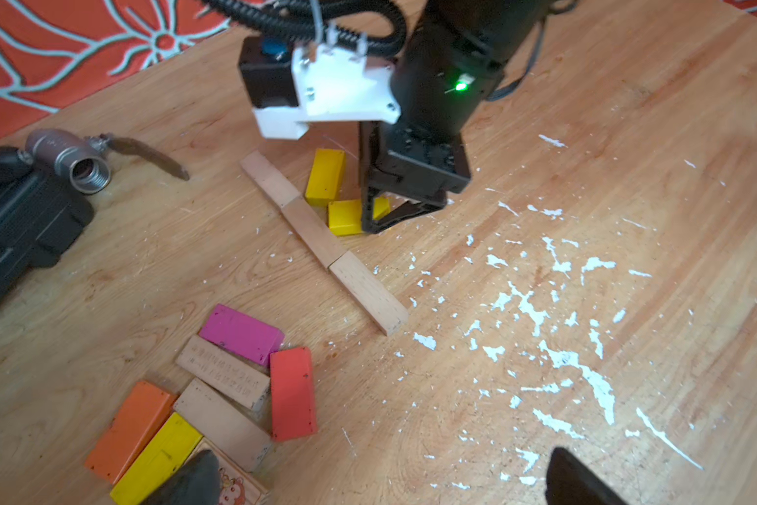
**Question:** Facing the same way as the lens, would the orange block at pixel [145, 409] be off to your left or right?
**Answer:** Left.

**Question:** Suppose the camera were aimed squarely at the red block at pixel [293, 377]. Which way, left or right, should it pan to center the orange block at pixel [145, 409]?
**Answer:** Left.

